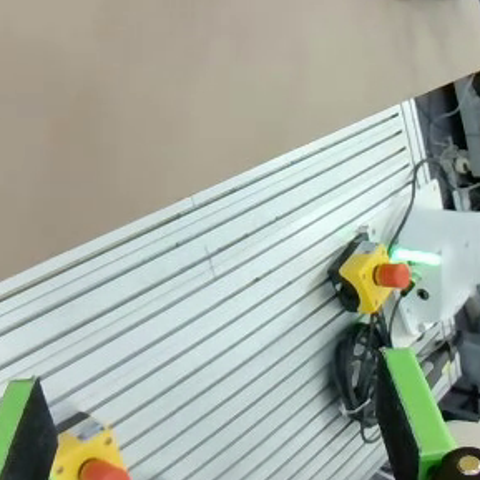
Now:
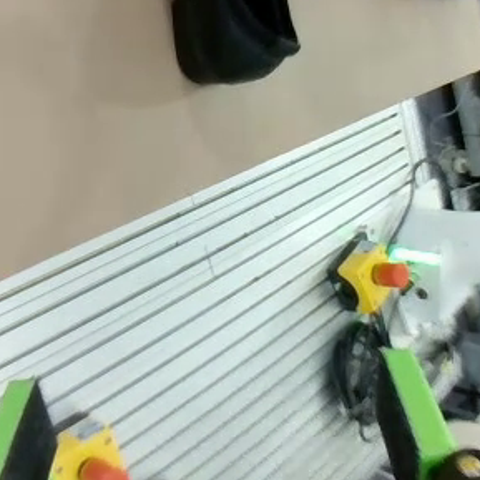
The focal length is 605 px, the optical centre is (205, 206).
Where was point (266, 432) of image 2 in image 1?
[267, 433]
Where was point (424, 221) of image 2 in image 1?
[425, 222]
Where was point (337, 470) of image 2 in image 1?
[339, 471]
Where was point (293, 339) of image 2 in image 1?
[294, 340]
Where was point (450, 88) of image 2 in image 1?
[451, 89]
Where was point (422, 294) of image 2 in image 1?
[423, 295]
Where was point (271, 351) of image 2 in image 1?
[272, 352]
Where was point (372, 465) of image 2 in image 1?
[373, 466]
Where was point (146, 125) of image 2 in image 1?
[147, 126]
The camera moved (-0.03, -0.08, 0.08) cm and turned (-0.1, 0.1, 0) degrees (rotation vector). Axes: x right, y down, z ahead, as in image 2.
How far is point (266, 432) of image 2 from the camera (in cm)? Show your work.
In image 1: (267, 433)
Lens distortion: too large to triangulate
Depth ≈ 78.4 cm
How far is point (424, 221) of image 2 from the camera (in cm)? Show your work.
In image 1: (425, 222)
Lens distortion: too large to triangulate
Depth ≈ 92.8 cm
